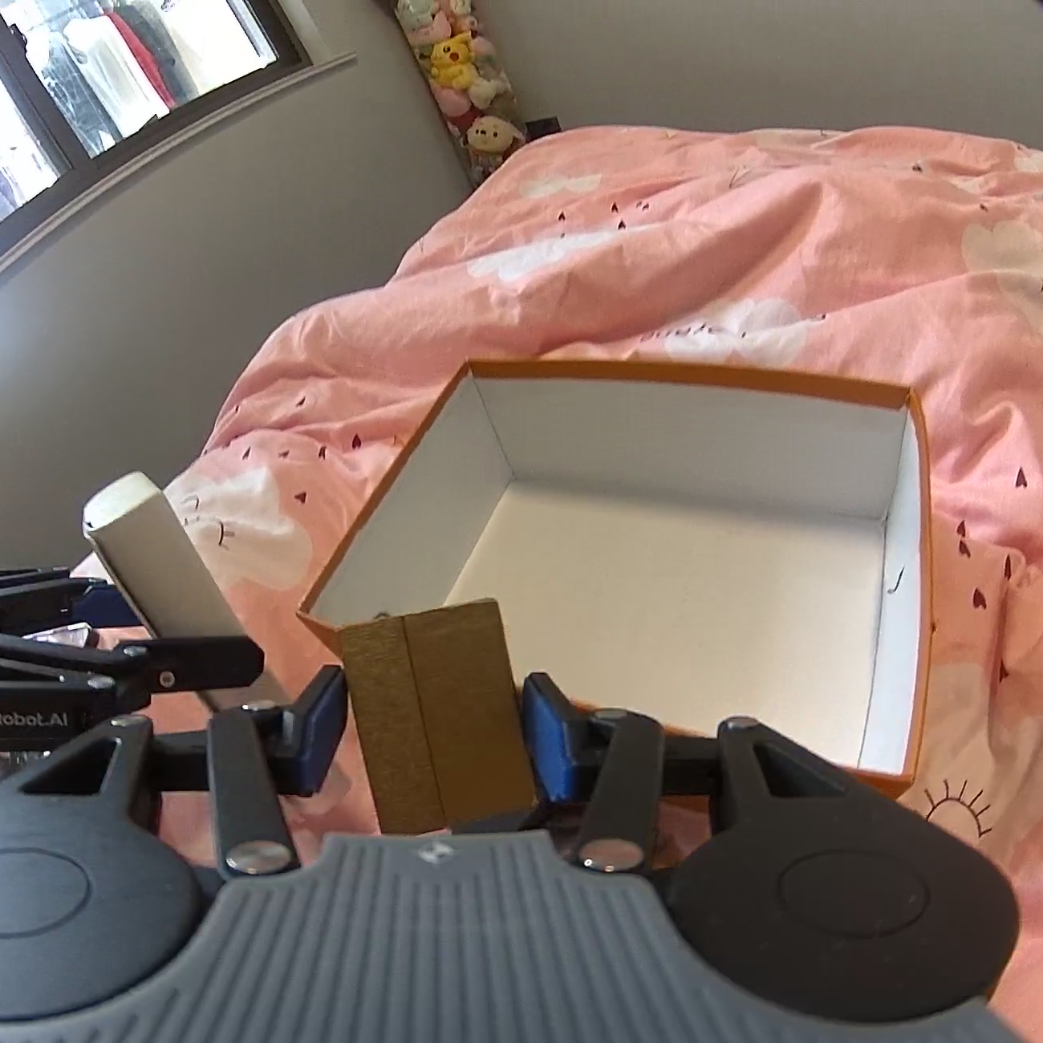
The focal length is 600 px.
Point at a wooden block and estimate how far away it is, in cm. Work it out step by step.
Pixel: (382, 696)
Opposite edges: (359, 735), (422, 721)
Span in pixels = √((422 − 359)² + (735 − 721)²) = 65 px
Actual span ≈ 1.5 cm
Depth = focal length × actual span ÷ span in pixels = 600 × 1.5 ÷ 65 = 13.8 cm
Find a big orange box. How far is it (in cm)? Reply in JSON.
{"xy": [698, 545], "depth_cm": 37.4}
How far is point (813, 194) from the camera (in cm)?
38.5
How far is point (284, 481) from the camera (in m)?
0.496
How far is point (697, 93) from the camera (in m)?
1.347
